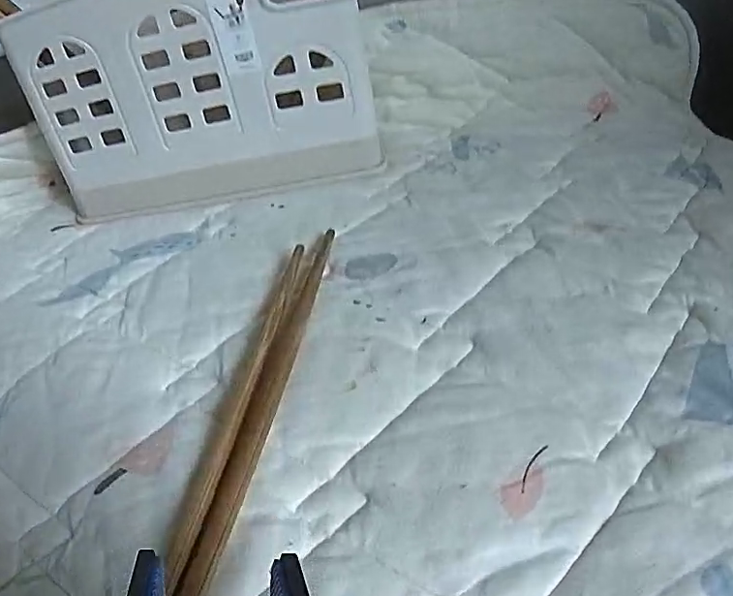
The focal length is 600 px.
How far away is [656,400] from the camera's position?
0.626 feet

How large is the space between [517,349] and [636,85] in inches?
11.69

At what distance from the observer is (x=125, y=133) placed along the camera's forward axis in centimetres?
30.9

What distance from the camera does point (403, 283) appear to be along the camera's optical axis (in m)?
0.25

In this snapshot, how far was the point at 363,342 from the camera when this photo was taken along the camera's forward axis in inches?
8.87

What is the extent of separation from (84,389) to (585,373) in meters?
0.19

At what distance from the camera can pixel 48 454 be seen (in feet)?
0.63

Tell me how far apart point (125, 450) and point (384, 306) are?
0.12m

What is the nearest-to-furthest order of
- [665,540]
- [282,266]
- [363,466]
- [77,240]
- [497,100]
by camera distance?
[665,540] < [363,466] < [282,266] < [77,240] < [497,100]

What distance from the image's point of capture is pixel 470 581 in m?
0.15

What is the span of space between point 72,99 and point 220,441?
22.3cm

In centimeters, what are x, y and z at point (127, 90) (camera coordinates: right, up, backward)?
(-12.1, 11.7, -29.3)

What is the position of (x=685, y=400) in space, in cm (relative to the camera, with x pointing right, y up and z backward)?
(11.6, -2.9, -19.0)

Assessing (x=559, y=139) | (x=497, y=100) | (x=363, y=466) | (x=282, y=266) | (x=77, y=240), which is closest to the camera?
(x=363, y=466)

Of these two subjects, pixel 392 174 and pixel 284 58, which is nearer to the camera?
pixel 284 58

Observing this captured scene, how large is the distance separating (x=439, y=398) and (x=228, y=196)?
0.631 feet

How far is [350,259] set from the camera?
0.894 feet

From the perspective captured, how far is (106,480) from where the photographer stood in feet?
0.59

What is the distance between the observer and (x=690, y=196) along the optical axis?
304 millimetres

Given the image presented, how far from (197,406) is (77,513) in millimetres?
58

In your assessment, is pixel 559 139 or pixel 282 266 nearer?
pixel 282 266

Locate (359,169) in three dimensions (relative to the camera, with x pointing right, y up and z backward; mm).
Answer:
(-2, 75, -343)

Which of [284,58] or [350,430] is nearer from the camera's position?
[350,430]
